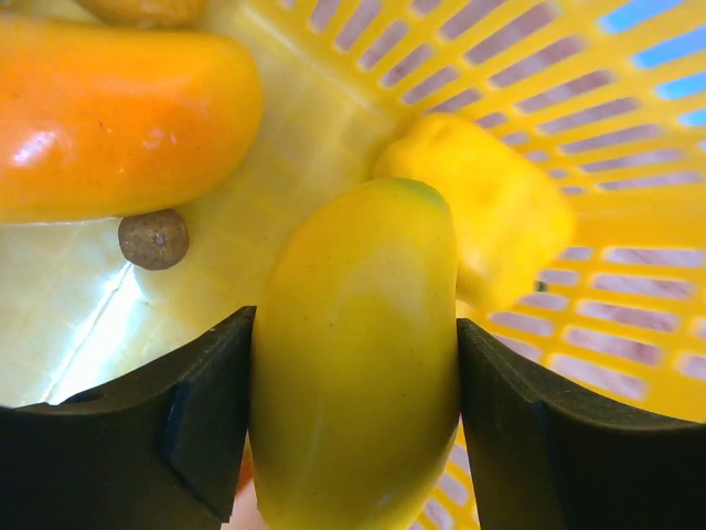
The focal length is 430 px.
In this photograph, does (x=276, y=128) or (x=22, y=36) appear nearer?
(x=22, y=36)

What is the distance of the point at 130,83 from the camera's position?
5.46 inches

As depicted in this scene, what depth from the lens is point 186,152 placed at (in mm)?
152

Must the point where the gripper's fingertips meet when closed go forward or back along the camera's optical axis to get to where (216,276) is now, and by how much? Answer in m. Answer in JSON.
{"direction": "forward", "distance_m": 0.055}

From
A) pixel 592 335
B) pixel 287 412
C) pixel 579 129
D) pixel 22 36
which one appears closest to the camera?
pixel 287 412

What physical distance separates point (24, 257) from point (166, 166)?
0.272 ft

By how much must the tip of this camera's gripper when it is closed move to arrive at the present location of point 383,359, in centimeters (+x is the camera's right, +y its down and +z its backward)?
(0.6, 0.3, 4.7)

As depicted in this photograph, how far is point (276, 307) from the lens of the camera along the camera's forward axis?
112mm

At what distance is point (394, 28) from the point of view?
16.9 cm

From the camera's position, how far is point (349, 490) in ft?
0.342

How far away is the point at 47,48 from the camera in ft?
0.427

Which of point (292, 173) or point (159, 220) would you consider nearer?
point (159, 220)

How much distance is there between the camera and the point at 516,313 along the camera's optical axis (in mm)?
229

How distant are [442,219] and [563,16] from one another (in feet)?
0.240

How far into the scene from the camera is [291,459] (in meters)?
0.106

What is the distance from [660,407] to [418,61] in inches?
6.51

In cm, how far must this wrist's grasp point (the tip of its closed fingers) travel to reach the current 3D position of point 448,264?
4.4

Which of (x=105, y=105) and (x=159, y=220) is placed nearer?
(x=105, y=105)

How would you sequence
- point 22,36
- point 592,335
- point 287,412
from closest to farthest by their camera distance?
point 287,412
point 22,36
point 592,335

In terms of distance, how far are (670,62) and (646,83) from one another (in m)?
0.010

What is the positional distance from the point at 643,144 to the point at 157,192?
0.181 meters

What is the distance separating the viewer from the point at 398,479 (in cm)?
10.7

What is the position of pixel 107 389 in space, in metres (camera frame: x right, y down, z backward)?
(-0.047, 0.022, -0.079)

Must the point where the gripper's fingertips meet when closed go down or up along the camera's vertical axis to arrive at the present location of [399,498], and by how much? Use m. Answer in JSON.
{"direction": "down", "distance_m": 0.040}

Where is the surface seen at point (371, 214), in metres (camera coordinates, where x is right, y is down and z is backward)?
(0.003, -0.014, -0.112)

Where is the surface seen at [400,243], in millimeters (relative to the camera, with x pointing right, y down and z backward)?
(10, -6, -109)

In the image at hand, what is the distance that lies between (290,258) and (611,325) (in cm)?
14.9
